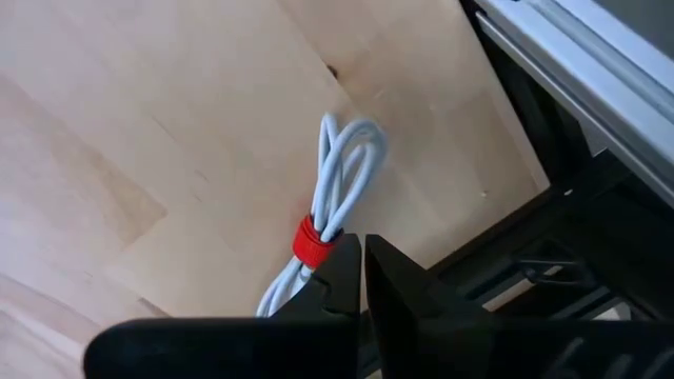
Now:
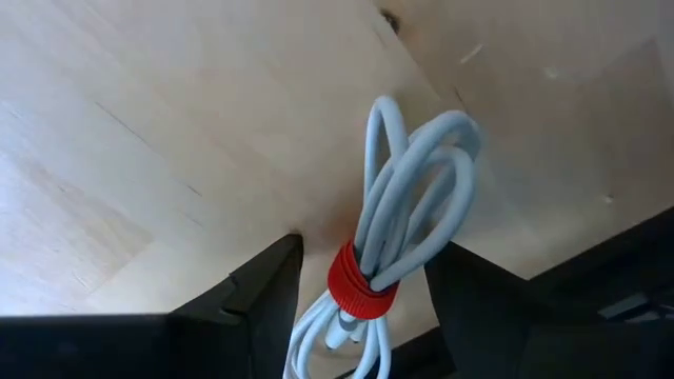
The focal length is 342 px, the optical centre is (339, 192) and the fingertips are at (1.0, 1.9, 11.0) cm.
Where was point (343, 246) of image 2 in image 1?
[303, 219]
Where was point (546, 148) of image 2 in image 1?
[436, 156]
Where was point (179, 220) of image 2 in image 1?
[190, 197]
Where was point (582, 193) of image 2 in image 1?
[466, 188]
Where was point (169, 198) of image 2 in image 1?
[186, 180]
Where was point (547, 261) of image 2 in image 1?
[453, 240]
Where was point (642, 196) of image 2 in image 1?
[505, 192]
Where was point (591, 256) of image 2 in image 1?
[486, 235]
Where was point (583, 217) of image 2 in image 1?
[470, 206]
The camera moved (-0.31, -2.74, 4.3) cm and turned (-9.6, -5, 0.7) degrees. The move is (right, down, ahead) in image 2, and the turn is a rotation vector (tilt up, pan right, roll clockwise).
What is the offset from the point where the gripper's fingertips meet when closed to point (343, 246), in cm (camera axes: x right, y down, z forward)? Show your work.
Match in image 1: (303, 219)
Lens distortion: small
Corrected for the turn = (303, 219) rotated by (9.6, 5, -0.7) degrees = (333, 162)
Disparity in y = 162 − 246 = -84 px
Pixels from centre = 162 − 192 = -30 px
Depth = (focal length × move down − pixels from centre × move ahead) ÷ disparity = (342 × (-2.74) − (-30) × 4.3) ÷ (-84) = (-937.08 − (-129)) ÷ (-84) = -808.08 ÷ (-84) = 9.6 cm
Right of the camera = (x − centre x) × depth ÷ focal length = (343 − 339) × 9.6 ÷ 342 = 0.1 cm
Down from the camera = (y − centre y) × depth ÷ focal length = (246 − 192) × 9.6 ÷ 342 = 1.5 cm
From the fingertips = (right, down, depth) − fingertips = (0.1, 1.5, 9.6) − (1.0, 1.9, 11.0) = (-0.9, -0.4, -1.4) cm
If I closed now, would that point be between the fingertips? yes
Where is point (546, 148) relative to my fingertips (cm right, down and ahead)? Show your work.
Match in image 1: (436, 156)
Lens distortion: small
Corrected for the turn = (436, 156) rotated by (9.6, 5, -0.7) degrees = (472, 93)
Disparity in x = 472 − 546 = -74 px
Pixels from centre = 472 − 339 = 133 px
Depth = (focal length × move right − pixels from centre × move ahead) ÷ disparity = (342 × (-0.31) − 133 × 4.3) ÷ (-74) = (-106.02 − 571.9) ÷ (-74) = -677.92 ÷ (-74) = 9.2 cm
Right of the camera = (x − centre x) × depth ÷ focal length = (546 − 339) × 9.2 ÷ 342 = 5.6 cm
Down from the camera = (y − centre y) × depth ÷ focal length = (148 − 192) × 9.2 ÷ 342 = -1.2 cm
From the fingertips = (right, down, depth) − fingertips = (5.6, -1.2, 9.2) − (1.0, 1.9, 11.0) = (4.6, -3.1, -1.8) cm
If I closed now, would that point be between the fingertips? no
